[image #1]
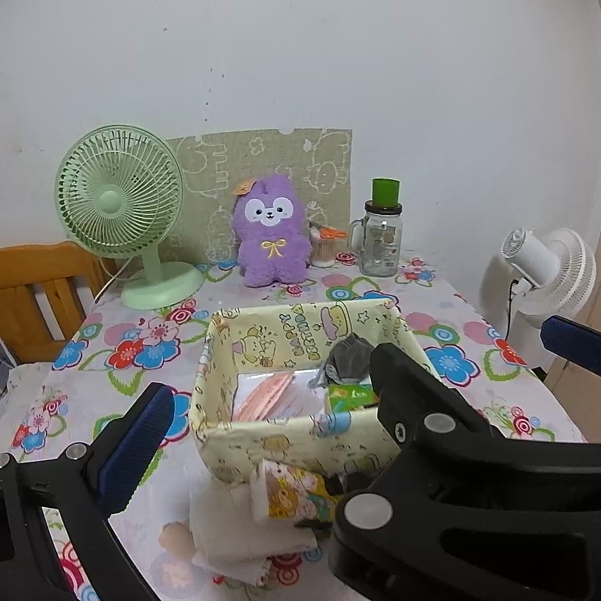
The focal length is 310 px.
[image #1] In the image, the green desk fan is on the left.
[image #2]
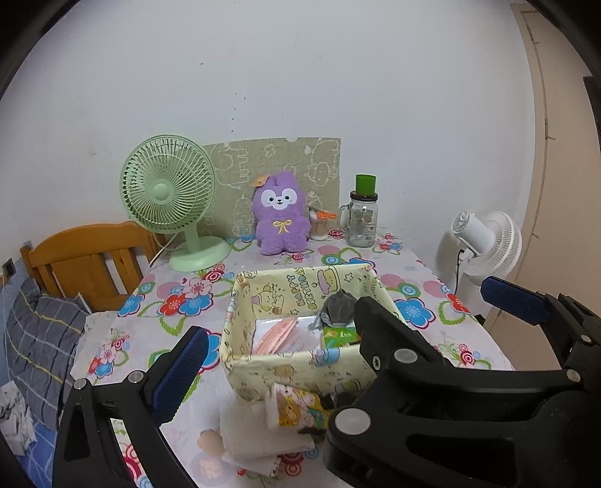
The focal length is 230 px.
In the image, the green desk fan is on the left.
